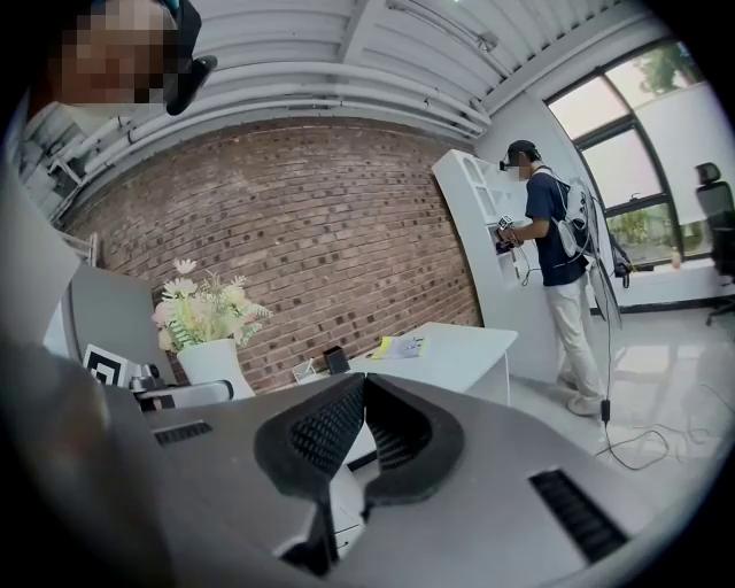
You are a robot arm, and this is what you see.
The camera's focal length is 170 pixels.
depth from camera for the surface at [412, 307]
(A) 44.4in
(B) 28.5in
A
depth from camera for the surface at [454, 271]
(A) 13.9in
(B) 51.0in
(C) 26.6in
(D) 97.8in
B
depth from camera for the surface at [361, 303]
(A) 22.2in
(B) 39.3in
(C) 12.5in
B
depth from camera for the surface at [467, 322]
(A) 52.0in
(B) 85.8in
A
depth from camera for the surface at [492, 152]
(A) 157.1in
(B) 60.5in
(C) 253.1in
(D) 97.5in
B
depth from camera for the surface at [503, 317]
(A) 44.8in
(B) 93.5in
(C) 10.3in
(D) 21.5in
A
